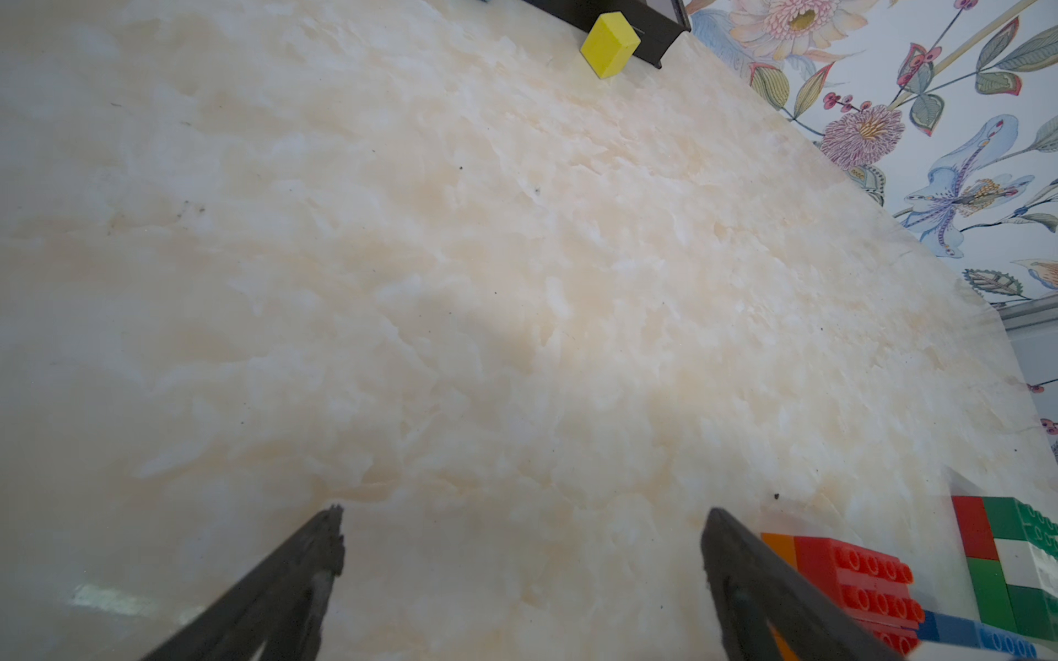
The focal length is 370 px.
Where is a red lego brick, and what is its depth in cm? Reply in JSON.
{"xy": [861, 576], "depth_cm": 19.3}
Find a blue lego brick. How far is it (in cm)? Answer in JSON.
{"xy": [949, 629], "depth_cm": 23.4}
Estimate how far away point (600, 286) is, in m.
0.233
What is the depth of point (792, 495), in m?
0.249
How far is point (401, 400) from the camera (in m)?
0.160
